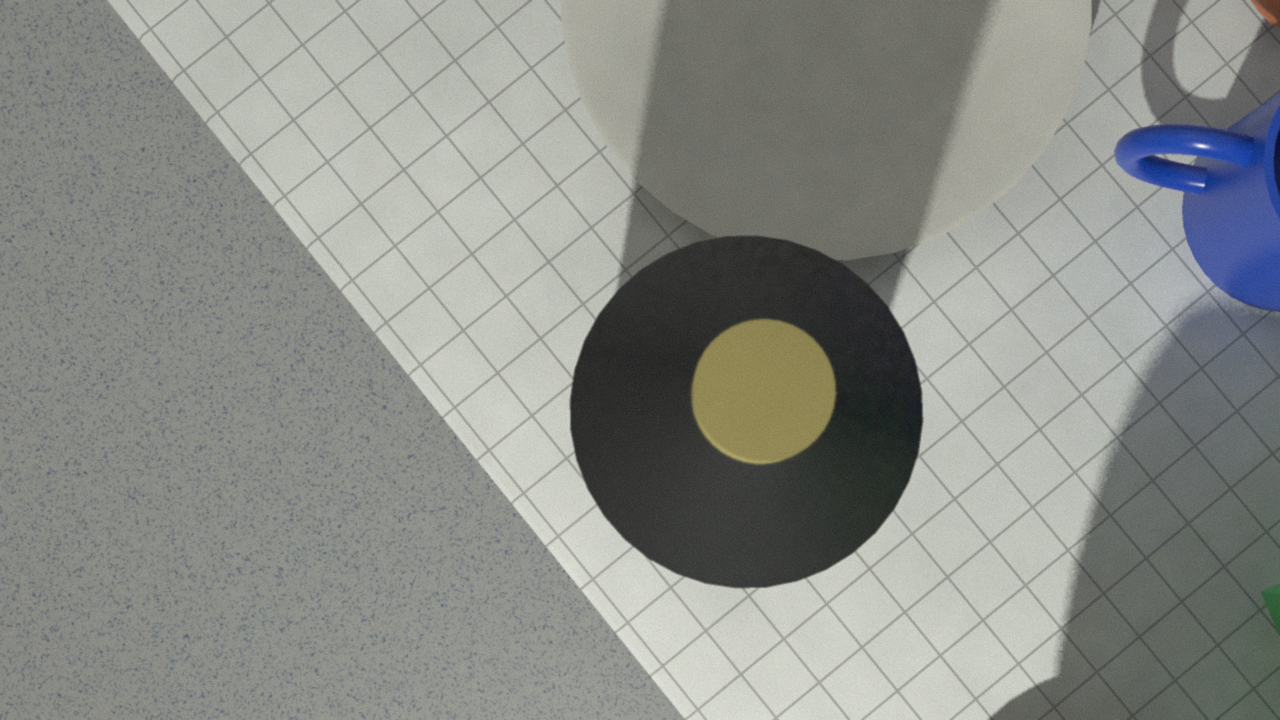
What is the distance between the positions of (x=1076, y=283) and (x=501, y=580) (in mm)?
965

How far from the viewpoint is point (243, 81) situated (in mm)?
762

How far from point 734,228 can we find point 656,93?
5.9 cm

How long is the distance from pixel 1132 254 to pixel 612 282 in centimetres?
18.8

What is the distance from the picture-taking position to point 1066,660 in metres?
0.745

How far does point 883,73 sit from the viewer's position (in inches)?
29.83

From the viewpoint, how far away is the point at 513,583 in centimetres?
166.0

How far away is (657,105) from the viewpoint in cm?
74.9

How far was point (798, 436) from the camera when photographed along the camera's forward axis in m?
0.440

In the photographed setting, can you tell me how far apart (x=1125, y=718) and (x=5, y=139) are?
3.961 feet

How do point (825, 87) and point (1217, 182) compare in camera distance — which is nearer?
point (1217, 182)

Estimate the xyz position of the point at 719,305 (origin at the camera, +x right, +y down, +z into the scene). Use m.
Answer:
(0.018, -0.013, 0.483)

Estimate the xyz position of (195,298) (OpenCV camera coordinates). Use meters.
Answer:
(-0.357, -0.049, 1.679)

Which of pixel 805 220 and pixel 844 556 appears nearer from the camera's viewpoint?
pixel 844 556

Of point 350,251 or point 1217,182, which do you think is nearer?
point 1217,182

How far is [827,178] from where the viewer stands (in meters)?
0.751

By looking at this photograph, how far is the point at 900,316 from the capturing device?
755 mm
